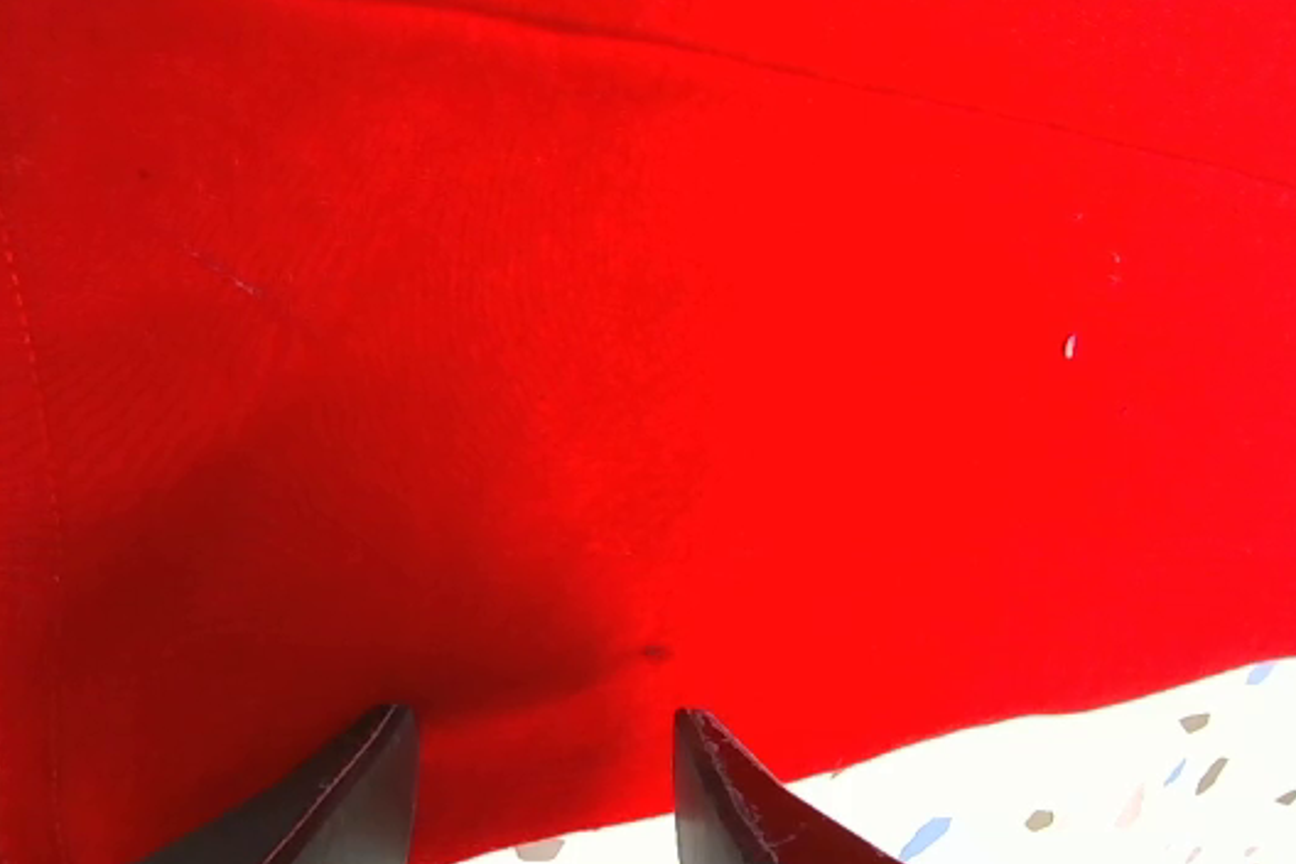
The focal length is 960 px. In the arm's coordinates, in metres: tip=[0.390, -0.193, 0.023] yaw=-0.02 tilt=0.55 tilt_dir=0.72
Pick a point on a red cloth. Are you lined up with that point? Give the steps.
Red cloth: pixel (546, 359)
Where the gripper would land: (520, 694)
Error right in the picture ≈ 0.005 m
Error up in the picture ≈ 0.055 m
Picture right, in the arm's axes = (cos(yaw), sin(yaw)) = (cos(-0.02), sin(-0.02)) = (1.000, -0.020)
Picture up, in the arm's axes = (-sin(yaw), cos(yaw)) = (0.020, 1.000)
Move = error right × picture right + error up × picture up = 0.005 × (1.000, -0.020) + 0.055 × (0.020, 1.000) = (0.006, 0.055) m
Target = tip + move = (0.390, -0.193) + (0.006, 0.055) = (0.396, -0.138) m
Length of the move = √(0.006² + 0.055²) = 0.055 m
Lined up (within 0.02 m)? 0.055 ≥ 0.02, so no
